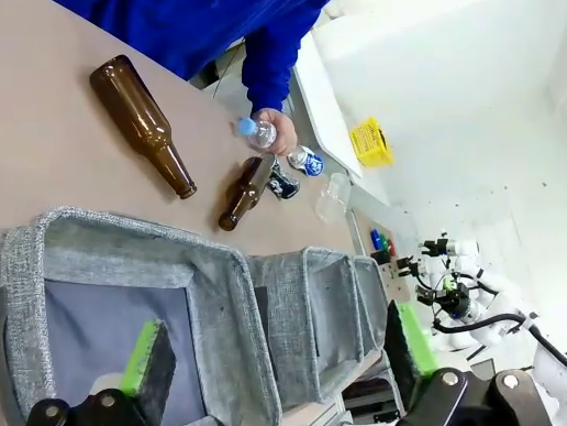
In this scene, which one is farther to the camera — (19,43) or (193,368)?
(193,368)

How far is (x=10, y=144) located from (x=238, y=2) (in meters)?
0.40

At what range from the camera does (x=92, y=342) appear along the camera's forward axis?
317 millimetres

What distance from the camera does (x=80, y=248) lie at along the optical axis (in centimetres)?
32.7

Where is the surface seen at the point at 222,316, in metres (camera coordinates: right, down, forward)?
(-0.074, 0.127, 0.475)

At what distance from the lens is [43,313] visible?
205 mm

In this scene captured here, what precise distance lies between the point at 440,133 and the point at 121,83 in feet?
12.33

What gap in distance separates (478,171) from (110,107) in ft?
12.36

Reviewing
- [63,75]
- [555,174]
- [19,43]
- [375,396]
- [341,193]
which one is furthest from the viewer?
[555,174]

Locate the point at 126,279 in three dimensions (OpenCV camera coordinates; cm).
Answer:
(-15.9, 6.7, 38.0)

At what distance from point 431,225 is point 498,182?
0.79 metres

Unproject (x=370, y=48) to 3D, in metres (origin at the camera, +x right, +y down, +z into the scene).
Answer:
(0.524, -0.963, 2.180)

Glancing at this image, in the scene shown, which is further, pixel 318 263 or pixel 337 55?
pixel 337 55

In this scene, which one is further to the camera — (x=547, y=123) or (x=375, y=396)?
(x=547, y=123)

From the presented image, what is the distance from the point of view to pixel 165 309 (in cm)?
41.9

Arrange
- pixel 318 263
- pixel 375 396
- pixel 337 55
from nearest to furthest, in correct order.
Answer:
pixel 318 263
pixel 337 55
pixel 375 396

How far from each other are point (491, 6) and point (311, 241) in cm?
197.3

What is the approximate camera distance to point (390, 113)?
10.000 ft

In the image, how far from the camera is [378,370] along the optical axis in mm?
2035

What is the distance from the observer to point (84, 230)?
0.30m

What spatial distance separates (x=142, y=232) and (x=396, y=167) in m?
3.86

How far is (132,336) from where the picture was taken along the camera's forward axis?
36.3 centimetres

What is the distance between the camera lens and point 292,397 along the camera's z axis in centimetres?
50.1
